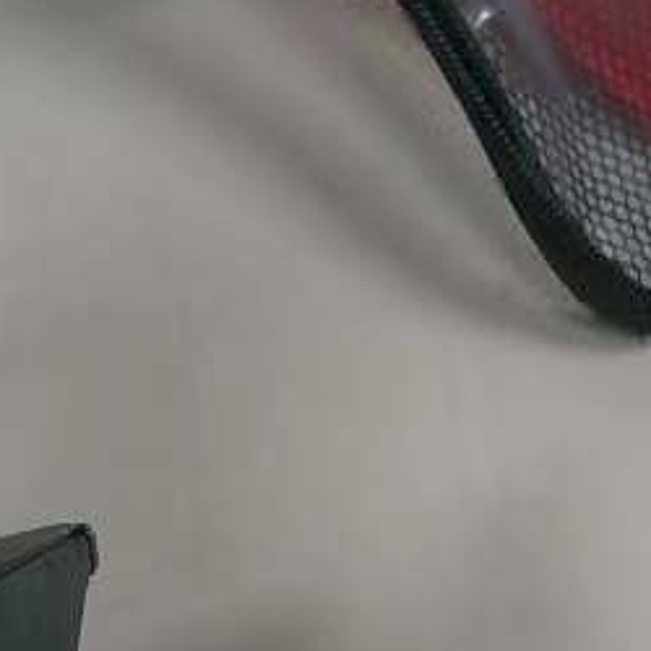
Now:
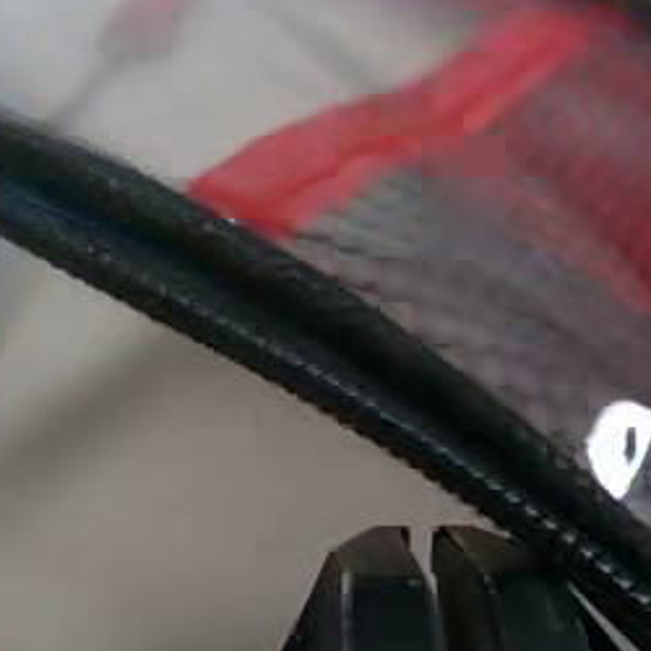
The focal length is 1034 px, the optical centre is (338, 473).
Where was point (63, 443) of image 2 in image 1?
out of view
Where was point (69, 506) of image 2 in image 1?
out of view
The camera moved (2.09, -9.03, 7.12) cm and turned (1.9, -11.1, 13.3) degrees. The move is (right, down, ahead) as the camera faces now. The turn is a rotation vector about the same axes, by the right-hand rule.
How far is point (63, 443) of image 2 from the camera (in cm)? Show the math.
In image 1: out of view, so can't triangulate
Depth ≈ 15.0 cm
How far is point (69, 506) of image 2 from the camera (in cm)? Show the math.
In image 1: out of view, so can't triangulate
Depth ≈ 14.4 cm
